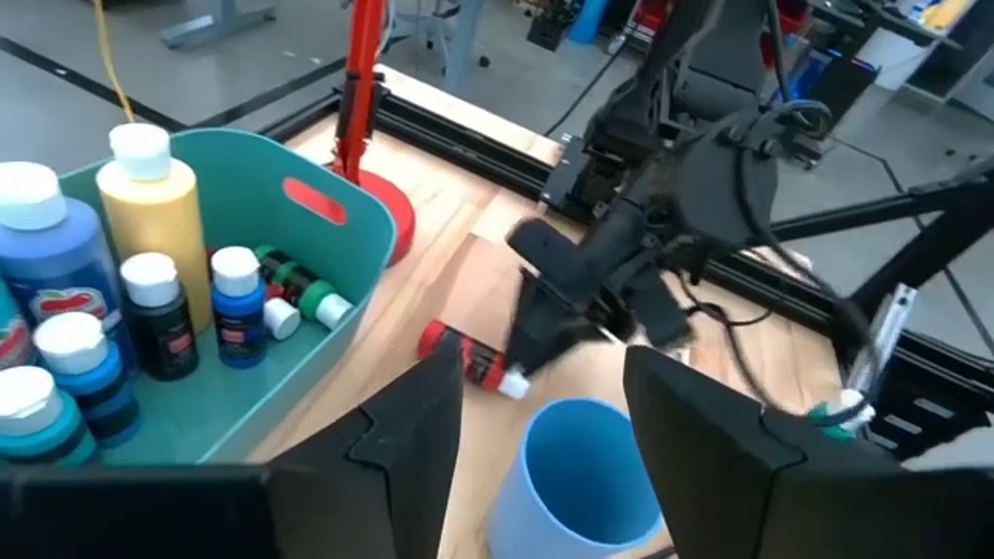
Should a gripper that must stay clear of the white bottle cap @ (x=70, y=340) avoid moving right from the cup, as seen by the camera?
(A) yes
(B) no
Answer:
B
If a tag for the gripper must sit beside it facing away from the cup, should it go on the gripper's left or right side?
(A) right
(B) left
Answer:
B
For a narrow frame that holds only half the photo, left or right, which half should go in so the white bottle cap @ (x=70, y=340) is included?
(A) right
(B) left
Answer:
B
